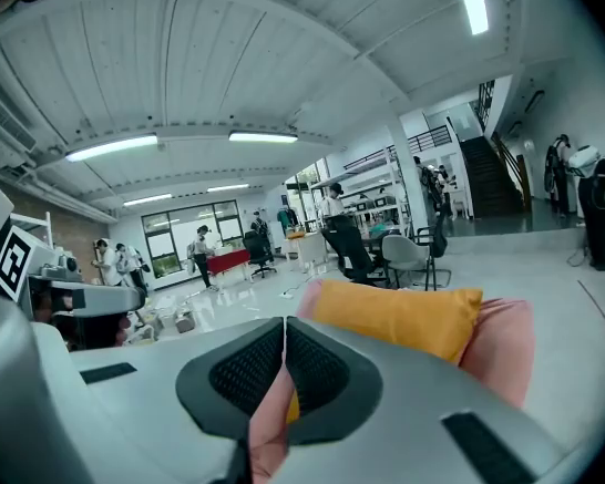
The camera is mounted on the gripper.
Input: Report the depth value at point (355, 326). No need to be exact. Tell me briefly.
Output: I'd say 34 centimetres.
Input: In this picture, how far from the camera is point (397, 320)? No need to be exact. Tell me briefly.
Output: Somewhere near 28 centimetres.
Input: Estimate the camera's range to point (237, 207). No need to be exact. Tell me briefly.
Output: I'd estimate 489 centimetres.
Input: Of point (279, 266) and point (272, 304), which one is farther from the camera? Tell me briefly.
Output: Point (279, 266), I'd say.
Input: Estimate depth: point (248, 173). No need to be exact. Tell me briefly.
Output: The depth is 428 centimetres.
Input: Taking 300 centimetres as the threshold, is point (229, 198) beyond it from the camera? True or false?
Output: True
Input: how far away is point (229, 198) from point (272, 304)
No need to be exact. Tell me briefly.
Output: Best guess: 375 centimetres.
